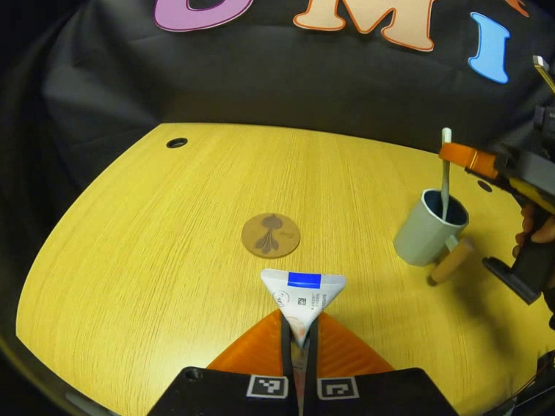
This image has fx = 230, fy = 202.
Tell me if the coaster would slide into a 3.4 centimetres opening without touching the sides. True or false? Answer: False.
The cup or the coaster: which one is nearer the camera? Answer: The cup.
